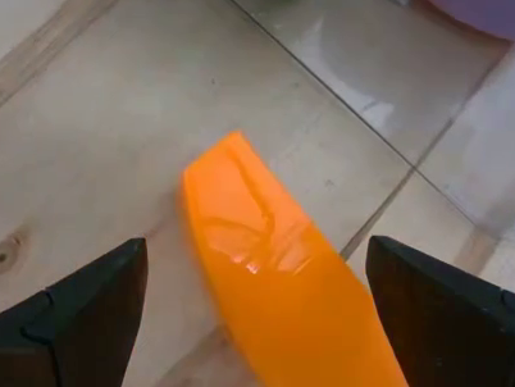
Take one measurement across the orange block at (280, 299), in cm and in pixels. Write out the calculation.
Actual size ≈ 3.4 cm
Endpoints: (231, 334), (339, 258)
Size in pixels = sqrt((339 - 231)^2 + (334 - 258)^2) = 132 px
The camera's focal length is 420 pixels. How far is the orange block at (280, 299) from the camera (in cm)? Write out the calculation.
Distance from the camera = focal length * actual size / size in pixels = 420 * 3.4 / 132 = 10.8 cm
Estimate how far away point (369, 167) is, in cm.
15.1
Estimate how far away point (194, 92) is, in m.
0.14
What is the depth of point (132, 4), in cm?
14.3
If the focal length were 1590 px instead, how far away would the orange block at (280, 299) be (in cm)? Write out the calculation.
Distance from the camera = focal length * actual size / size in pixels = 1590 * 3.4 / 132 = 41.0 cm
